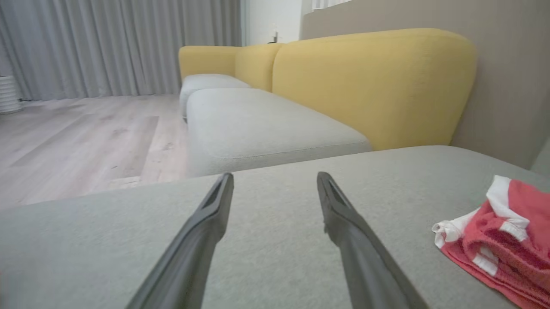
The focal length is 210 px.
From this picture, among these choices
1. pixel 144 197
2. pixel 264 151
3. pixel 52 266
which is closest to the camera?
pixel 52 266

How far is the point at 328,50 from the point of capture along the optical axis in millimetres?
952

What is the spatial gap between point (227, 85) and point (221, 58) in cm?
115.0

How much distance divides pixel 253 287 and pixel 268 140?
1.484 feet

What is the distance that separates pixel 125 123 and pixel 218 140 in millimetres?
1741

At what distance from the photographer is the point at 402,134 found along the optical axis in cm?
68.3

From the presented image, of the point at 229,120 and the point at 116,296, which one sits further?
the point at 229,120

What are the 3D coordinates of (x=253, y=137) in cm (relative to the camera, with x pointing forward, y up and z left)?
(60.8, 7.5, 6.2)

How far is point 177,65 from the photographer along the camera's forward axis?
3155mm

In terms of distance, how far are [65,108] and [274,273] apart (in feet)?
10.680

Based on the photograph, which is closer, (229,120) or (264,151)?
(264,151)

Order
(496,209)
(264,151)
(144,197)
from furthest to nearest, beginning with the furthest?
1. (264,151)
2. (144,197)
3. (496,209)

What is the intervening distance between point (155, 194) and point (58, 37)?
3789mm

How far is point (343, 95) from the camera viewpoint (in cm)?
87.9

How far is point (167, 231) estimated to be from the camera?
0.786ft

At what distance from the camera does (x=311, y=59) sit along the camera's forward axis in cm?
107.1

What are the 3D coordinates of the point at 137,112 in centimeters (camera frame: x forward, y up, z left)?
(217.7, 53.7, 144.7)

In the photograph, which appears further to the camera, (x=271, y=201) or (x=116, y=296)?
(x=271, y=201)

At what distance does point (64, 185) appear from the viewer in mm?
963

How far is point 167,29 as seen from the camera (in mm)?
2928

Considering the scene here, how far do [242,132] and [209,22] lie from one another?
10.845 ft

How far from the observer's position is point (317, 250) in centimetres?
21.8

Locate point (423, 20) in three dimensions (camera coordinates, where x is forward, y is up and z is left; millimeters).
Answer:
(839, 595, -616)
